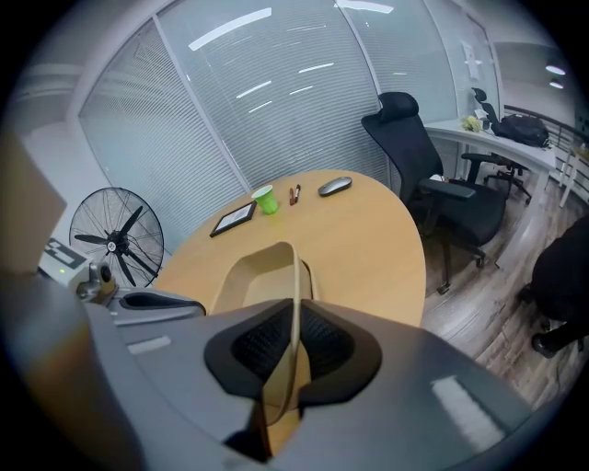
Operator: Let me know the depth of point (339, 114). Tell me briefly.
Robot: From the lens, point (339, 114) is about 70.4 centimetres away.
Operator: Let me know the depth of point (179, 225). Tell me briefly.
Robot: From the lens, point (179, 225) is about 98.8 centimetres away.
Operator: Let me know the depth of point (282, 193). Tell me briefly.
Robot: From the lens, point (282, 193) is about 55.6 centimetres away.
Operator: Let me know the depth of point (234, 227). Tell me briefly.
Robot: From the lens, point (234, 227) is about 50.1 centimetres away.
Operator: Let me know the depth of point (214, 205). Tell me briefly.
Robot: From the lens, point (214, 205) is about 94.5 centimetres away.
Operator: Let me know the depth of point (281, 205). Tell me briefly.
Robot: From the lens, point (281, 205) is about 47.4 centimetres away.
